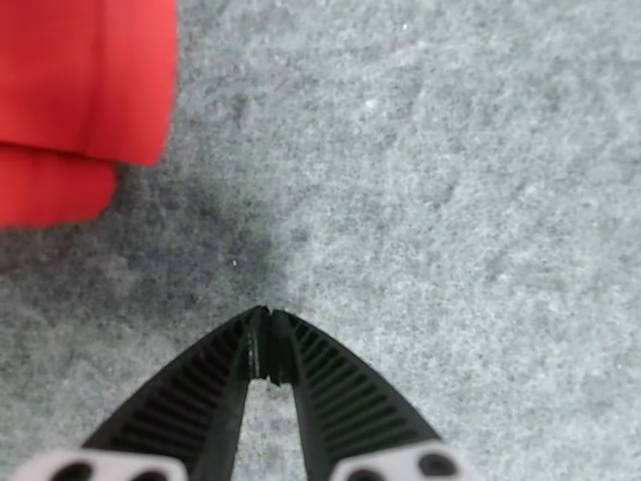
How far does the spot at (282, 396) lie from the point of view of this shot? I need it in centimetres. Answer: 14.3 centimetres
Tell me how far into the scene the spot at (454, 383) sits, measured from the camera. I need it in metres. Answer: 0.139 metres
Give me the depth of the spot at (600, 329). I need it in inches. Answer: 5.3 inches
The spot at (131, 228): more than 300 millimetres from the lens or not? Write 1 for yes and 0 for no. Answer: 0
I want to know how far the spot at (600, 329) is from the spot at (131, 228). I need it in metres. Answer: 0.144 metres
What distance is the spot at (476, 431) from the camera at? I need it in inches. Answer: 5.5 inches
